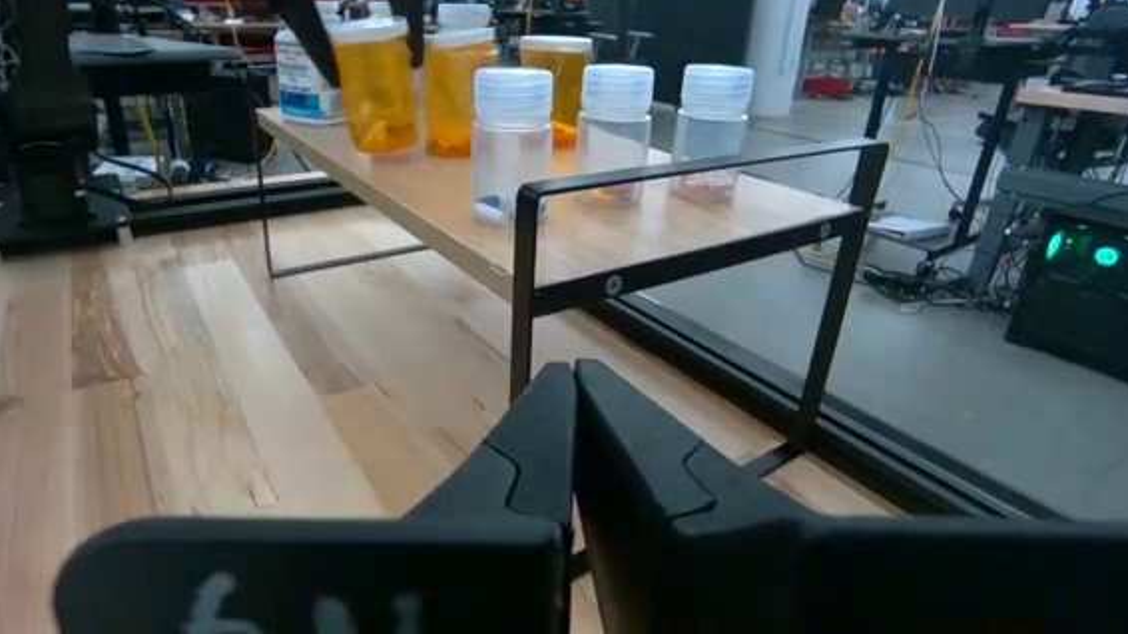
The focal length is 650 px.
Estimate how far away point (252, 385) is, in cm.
41.5
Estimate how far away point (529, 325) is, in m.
0.218
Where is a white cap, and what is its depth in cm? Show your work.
Position in the image: (513, 88)
Edge pixels: (475, 97), (551, 97)
Span in the image = 551 − 475 = 76 px
Physical span ≈ 3.1 cm
Distance = focal length × physical span ÷ span in the image = 650 × 3.1 ÷ 76 = 26.5 cm
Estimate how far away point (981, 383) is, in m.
1.627
